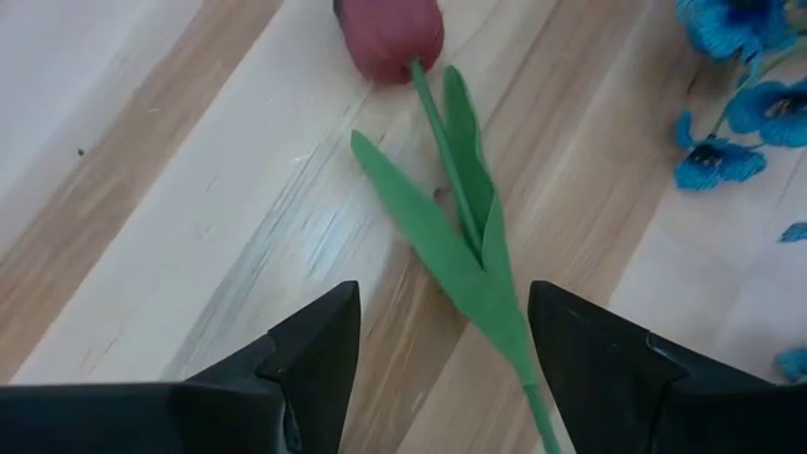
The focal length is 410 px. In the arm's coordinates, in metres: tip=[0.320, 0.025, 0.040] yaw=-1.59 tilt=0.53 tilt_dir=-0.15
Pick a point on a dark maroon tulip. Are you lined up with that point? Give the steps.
Dark maroon tulip: at (394, 37)
Going straight down, the gripper lands at: (424, 303)
Error right in the image ≈ -0.013 m
Error up in the image ≈ 0.092 m
Image right, in the arm's axes = (cos(yaw), sin(yaw)) = (cos(-1.59), sin(-1.59)) = (-0.019, -1.000)
Image up, in the arm's axes = (-sin(yaw), cos(yaw)) = (1.000, -0.019)
Move = error right × image right + error up × image up = -0.013 × (-0.019, -1.000) + 0.092 × (1.000, -0.019) = (0.092, 0.011) m
New position = tip + move = (0.320, 0.025) + (0.092, 0.011) = (0.412, 0.036) m
Distance to move = √(0.092² + 0.011²) = 0.093 m
Lined up (within 0.02 m)? 0.093 ≥ 0.02, so no
